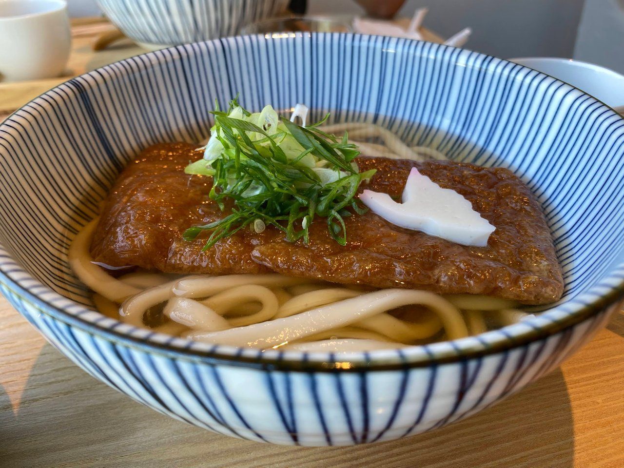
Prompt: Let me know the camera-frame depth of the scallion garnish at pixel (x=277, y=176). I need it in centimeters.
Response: 21.3 cm

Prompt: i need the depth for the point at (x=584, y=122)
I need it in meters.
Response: 0.228 m

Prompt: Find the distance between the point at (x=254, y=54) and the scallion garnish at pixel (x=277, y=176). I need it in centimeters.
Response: 8.6 cm

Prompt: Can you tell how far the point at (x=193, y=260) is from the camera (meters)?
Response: 0.214 m

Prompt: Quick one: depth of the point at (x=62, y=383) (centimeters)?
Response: 20.0 cm

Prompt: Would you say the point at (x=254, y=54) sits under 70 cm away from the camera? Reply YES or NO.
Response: YES

